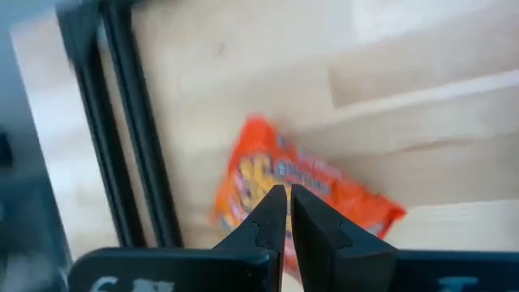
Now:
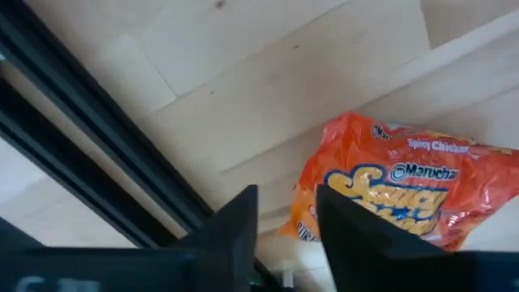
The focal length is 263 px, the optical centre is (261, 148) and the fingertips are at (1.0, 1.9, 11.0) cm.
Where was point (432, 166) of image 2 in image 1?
[308, 175]
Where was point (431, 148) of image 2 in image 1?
[312, 164]
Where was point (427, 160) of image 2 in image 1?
[306, 169]
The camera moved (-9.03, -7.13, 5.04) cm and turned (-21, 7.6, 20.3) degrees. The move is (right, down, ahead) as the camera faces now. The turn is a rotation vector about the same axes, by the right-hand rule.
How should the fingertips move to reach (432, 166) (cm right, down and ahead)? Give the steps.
In image 1: (308, 175)
Lens distortion: small
With the camera's turn undone = (308, 175) rotated by (21, -7.6, -20.3) degrees = (263, 67)
Shift in x = 263 − 432 = -169 px
Pixels from centre = 263 − 261 = 2 px
Depth = (focal length × move right − pixels from centre × move ahead) / shift = (263 × (-9.03) − 2 × 5.04) / (-169) = (-2374.89 − 10.08) / (-169) = -2384.97 / (-169) = 14.1 cm
Right of the camera = (x − centre x) × depth / focal length = (432 − 261) × 14.1 / 263 = 9.2 cm
Down from the camera = (y − centre y) × depth / focal length = (166 − 148) × 14.1 / 263 = 1.0 cm
From the fingertips = (right, down, depth) − fingertips = (9.2, 1.0, 14.1) − (1.0, 1.9, 11.0) = (8.2, -0.9, 3.1) cm
Would closing now pinch that exact spot? no
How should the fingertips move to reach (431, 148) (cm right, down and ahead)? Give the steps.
In image 1: (312, 164)
Lens distortion: small
With the camera's turn undone = (312, 164) rotated by (21, -7.6, -20.3) degrees = (264, 54)
Shift in x = 264 − 431 = -167 px
Pixels from centre = 264 − 261 = 3 px
Depth = (focal length × move right − pixels from centre × move ahead) / shift = (263 × (-9.03) − 3 × 5.04) / (-167) = (-2374.89 − 15.12) / (-167) = -2390.01 / (-167) = 14.3 cm
Right of the camera = (x − centre x) × depth / focal length = (431 − 261) × 14.3 / 263 = 9.2 cm
Down from the camera = (y − centre y) × depth / focal length = (148 − 148) × 14.3 / 263 = 0.0 cm
From the fingertips = (right, down, depth) − fingertips = (9.2, 0.0, 14.3) − (1.0, 1.9, 11.0) = (8.2, -1.9, 3.3) cm
Would closing now pinch that exact spot? no
